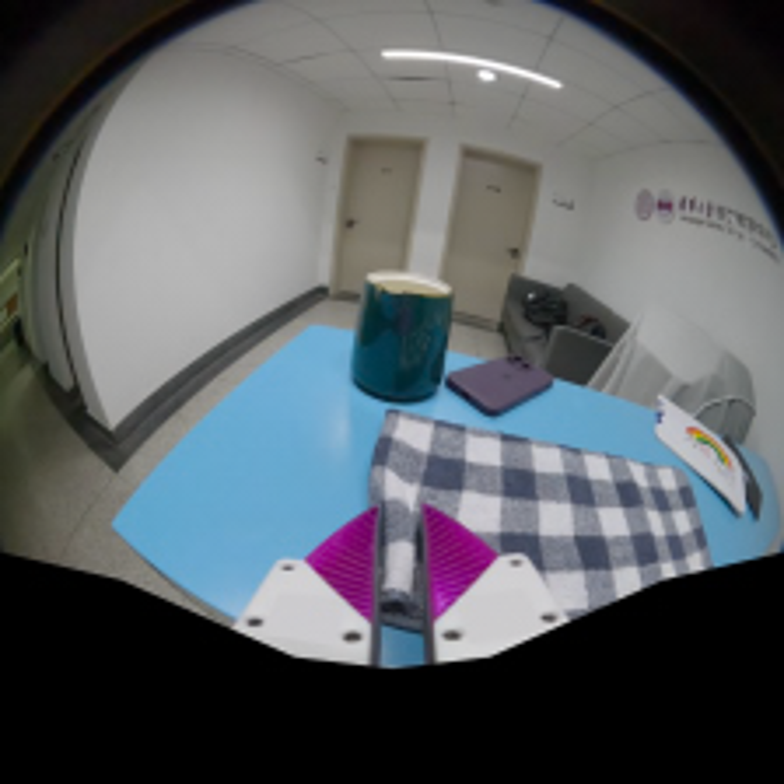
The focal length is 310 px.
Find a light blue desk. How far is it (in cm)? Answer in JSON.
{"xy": [246, 484], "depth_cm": 20.0}
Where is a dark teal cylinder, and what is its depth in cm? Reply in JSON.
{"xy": [400, 341], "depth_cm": 28.2}
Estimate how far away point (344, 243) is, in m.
3.498
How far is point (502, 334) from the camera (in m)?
3.355
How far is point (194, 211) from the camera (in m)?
1.367
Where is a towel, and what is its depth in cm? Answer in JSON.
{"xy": [544, 512], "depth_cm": 19.4}
